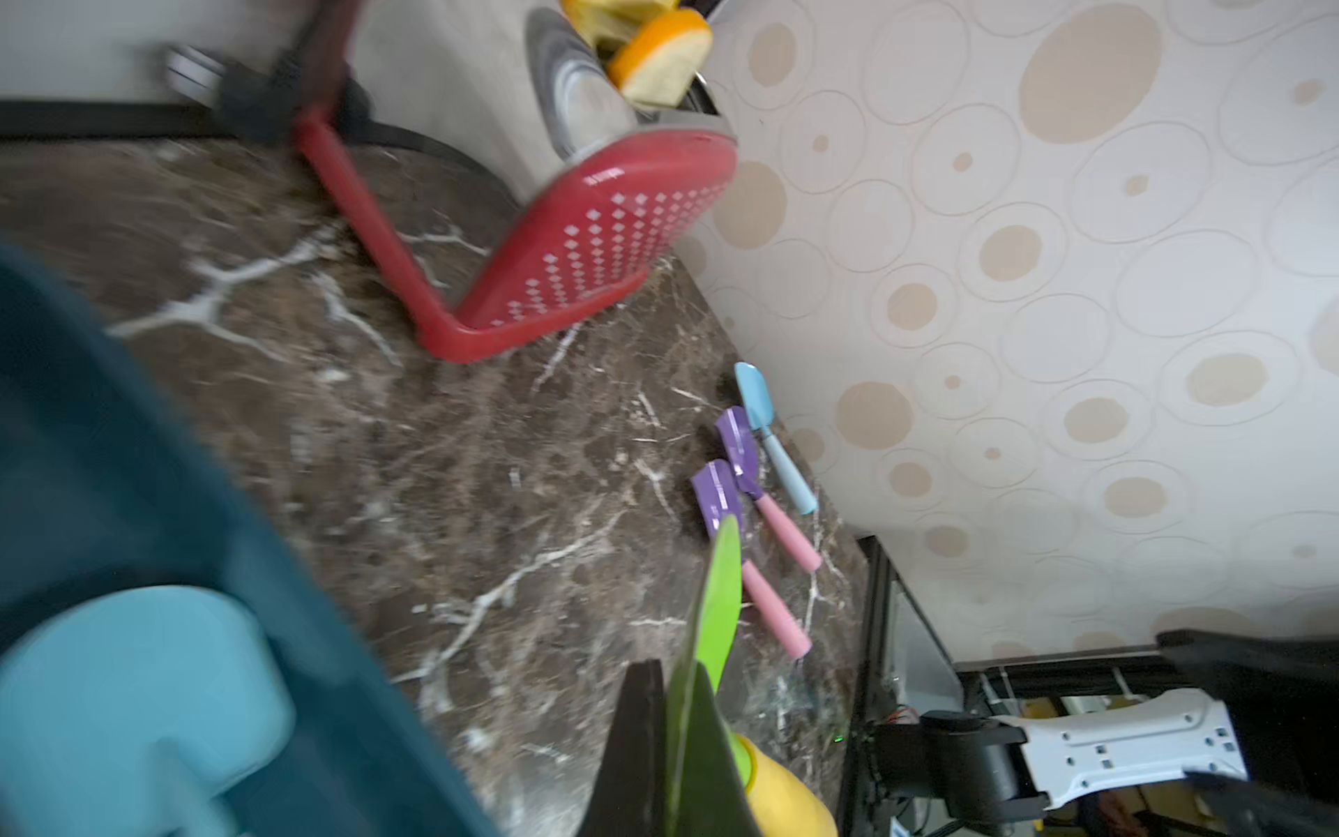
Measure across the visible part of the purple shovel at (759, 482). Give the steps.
True size ≈ 19.6 cm
Opposite edges: (723, 413), (804, 568)
Size in the image = √((804 − 723)² + (568 − 413)²) = 175 px
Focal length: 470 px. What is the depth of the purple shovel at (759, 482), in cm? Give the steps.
Depth = focal length × true size / size in the image = 470 × 19.6 / 175 = 52.6 cm
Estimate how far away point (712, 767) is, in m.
0.066
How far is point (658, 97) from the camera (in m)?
0.308
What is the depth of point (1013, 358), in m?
0.590
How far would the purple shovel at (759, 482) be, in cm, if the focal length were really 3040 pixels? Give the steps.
Depth = focal length × true size / size in the image = 3040 × 19.6 / 175 = 340.5 cm
